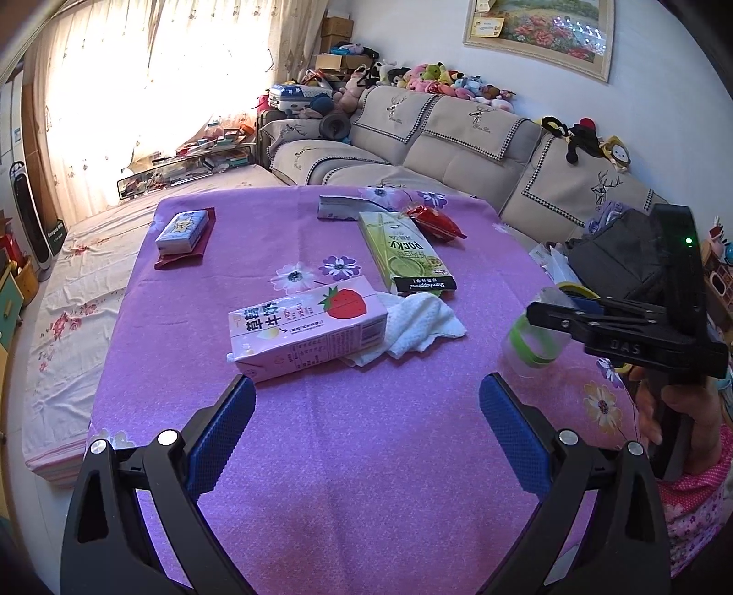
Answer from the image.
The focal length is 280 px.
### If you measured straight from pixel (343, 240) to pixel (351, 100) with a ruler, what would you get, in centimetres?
212.6 cm

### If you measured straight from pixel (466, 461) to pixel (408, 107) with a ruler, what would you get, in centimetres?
196.3 cm

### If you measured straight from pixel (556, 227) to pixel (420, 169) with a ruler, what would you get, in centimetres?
85.9 cm

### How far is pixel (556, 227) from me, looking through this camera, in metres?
1.029 m

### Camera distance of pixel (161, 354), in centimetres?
20.6 cm

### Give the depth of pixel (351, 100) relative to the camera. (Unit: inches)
72.5 in

